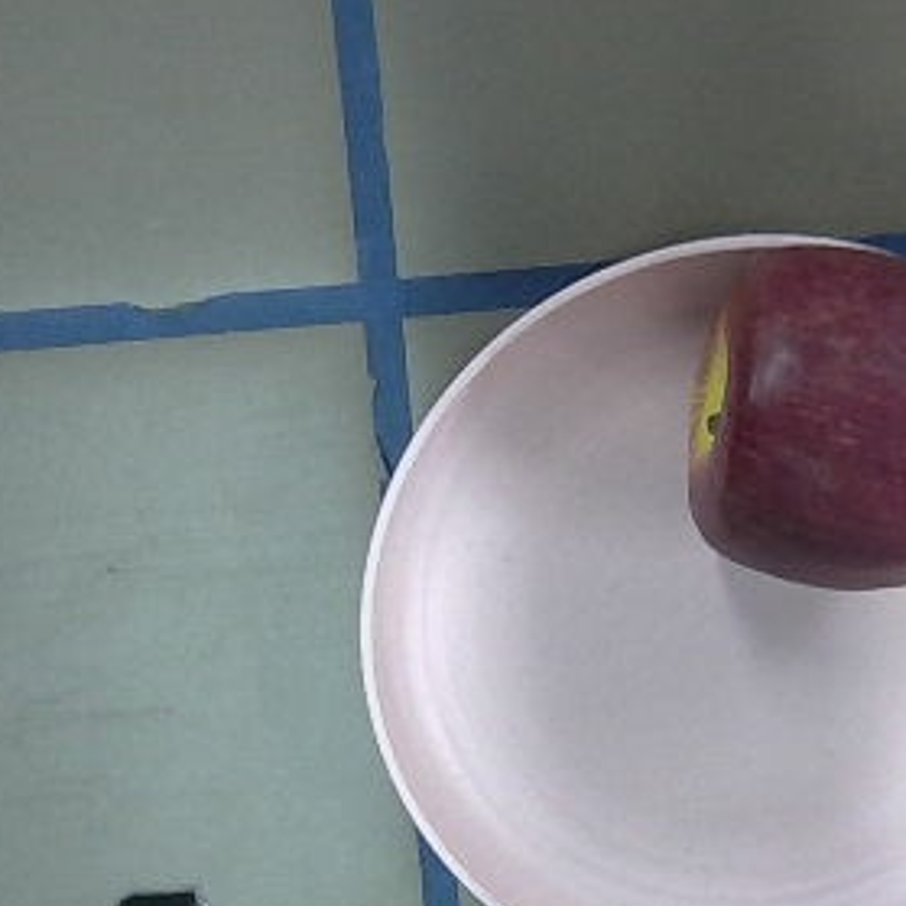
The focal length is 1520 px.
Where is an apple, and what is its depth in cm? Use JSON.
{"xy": [858, 384], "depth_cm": 31.4}
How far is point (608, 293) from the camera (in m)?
0.36
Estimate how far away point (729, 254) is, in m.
0.36
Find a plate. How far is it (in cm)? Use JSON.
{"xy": [729, 780], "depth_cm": 41.3}
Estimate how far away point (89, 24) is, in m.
0.37
